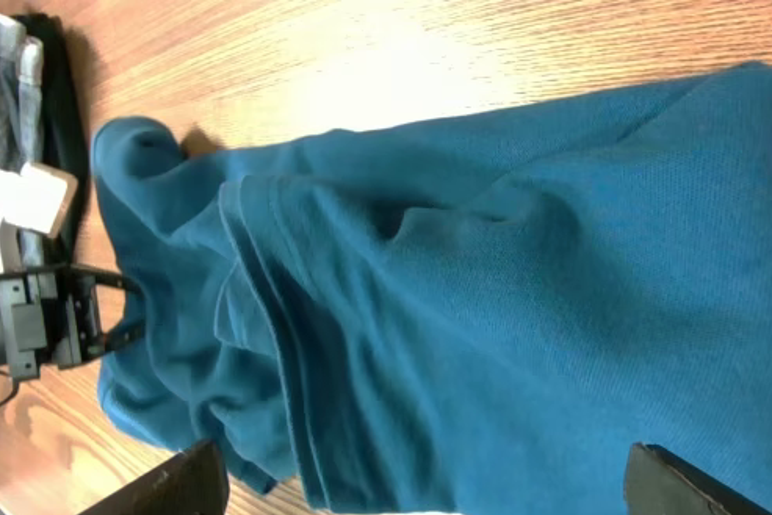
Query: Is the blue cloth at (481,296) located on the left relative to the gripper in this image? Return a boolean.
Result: false
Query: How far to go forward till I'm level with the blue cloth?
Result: Looks like 100 mm.
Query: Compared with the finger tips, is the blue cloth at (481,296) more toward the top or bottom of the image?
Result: The blue cloth at (481,296) is nearer the top of the image than the finger tips.
